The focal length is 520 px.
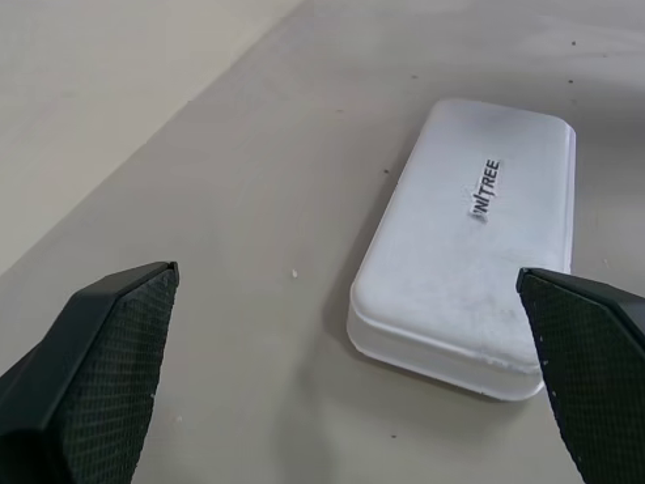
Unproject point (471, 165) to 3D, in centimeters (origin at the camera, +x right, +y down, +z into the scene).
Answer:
(7.2, -3.7, 25.3)

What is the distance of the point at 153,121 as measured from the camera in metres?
0.361

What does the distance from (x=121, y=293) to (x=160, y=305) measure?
17mm

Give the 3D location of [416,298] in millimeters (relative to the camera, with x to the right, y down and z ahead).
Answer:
(35, 21, 193)

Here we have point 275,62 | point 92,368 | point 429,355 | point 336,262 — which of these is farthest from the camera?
point 275,62

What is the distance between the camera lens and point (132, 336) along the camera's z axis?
78 millimetres

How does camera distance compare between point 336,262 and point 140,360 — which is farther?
point 336,262

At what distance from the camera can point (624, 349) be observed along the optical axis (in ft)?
0.230

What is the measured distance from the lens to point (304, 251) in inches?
10.20

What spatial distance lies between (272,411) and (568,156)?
0.631ft

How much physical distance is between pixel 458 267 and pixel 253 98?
0.766 feet

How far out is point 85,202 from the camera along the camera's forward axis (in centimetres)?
30.1

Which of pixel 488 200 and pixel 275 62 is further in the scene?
pixel 275 62

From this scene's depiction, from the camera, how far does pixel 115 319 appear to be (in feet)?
0.238

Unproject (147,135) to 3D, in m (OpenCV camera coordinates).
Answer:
(-0.119, -0.072, 0.348)

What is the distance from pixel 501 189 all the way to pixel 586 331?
17.1 centimetres

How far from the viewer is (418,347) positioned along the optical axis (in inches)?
7.39

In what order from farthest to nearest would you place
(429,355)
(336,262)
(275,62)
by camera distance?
(275,62) > (336,262) > (429,355)

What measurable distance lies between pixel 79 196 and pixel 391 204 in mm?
190

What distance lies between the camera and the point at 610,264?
25.6 centimetres

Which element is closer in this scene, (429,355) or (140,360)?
(140,360)

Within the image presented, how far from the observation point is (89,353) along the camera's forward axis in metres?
0.064

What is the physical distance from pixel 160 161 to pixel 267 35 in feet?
0.647
